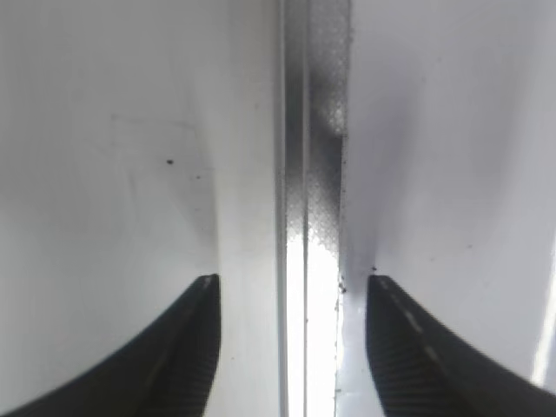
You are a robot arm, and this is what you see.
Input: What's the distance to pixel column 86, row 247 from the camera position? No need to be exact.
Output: 0.12 m.
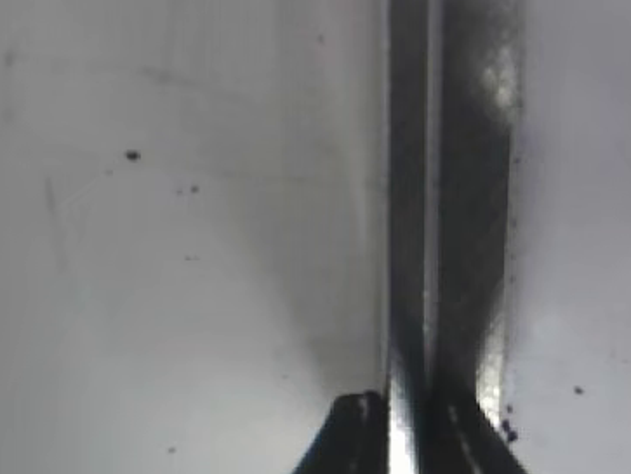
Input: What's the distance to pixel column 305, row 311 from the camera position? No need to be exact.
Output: 0.11 m.
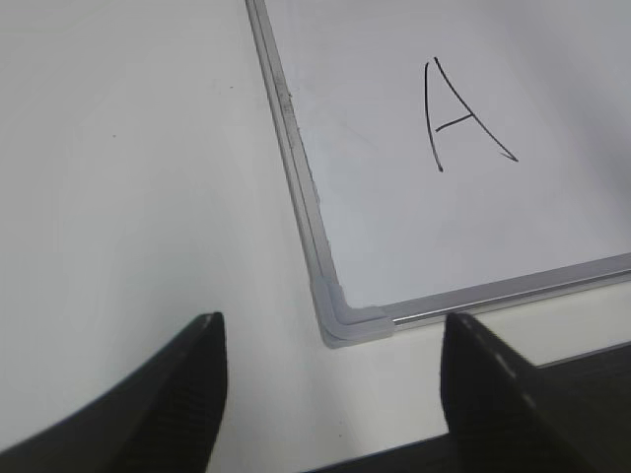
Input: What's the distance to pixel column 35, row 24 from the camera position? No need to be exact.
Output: 0.51 m.
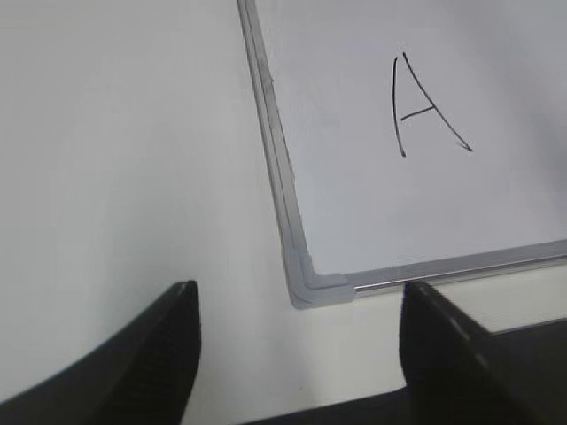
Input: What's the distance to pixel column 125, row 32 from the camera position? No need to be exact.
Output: 0.48 m.
